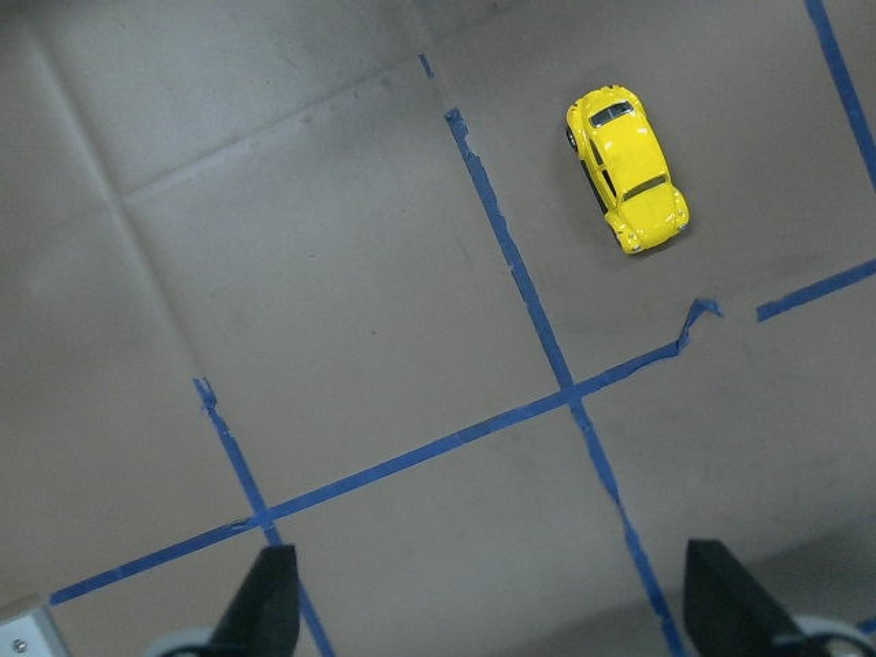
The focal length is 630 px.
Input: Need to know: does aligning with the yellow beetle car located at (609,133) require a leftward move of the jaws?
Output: no
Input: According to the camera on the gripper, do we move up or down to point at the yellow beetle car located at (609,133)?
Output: up
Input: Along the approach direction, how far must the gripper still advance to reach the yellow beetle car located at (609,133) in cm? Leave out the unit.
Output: 22.0
